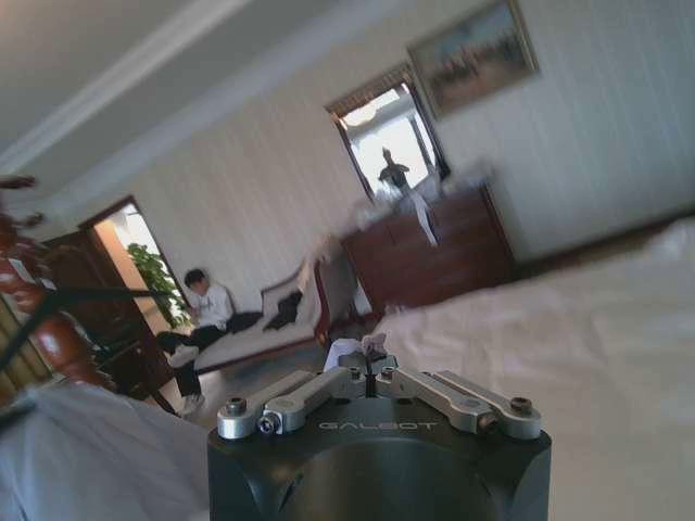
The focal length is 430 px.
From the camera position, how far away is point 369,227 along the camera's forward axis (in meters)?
3.312

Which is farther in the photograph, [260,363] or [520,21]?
[260,363]

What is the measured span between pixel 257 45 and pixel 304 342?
2387 mm

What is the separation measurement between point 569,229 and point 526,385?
2719 mm

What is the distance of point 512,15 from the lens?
118.76 inches

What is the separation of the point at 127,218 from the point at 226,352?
2105 mm

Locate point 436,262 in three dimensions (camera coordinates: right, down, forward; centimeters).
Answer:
(70.9, -0.8, 323.1)

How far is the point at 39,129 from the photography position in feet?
11.149

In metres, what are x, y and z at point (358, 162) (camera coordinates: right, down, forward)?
(0.139, -0.862, 3.630)

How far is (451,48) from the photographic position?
3.194 metres

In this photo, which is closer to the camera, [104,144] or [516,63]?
[516,63]

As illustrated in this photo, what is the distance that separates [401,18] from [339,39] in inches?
20.23

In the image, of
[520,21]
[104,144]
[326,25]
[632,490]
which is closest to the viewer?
[632,490]

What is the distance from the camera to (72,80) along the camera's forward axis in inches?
115.97

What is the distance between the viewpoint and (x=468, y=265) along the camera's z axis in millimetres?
3162

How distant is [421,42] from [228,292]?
9.764 ft

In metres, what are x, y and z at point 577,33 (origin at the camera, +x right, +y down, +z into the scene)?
(1.639, -1.610, 2.942)

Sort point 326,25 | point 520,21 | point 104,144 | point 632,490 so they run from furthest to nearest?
point 104,144 → point 326,25 → point 520,21 → point 632,490

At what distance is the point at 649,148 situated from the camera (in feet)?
9.886

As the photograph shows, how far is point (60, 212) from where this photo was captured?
493.4cm

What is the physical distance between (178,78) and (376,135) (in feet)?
5.280

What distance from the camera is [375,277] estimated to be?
3.424m

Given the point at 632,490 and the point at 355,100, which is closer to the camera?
the point at 632,490
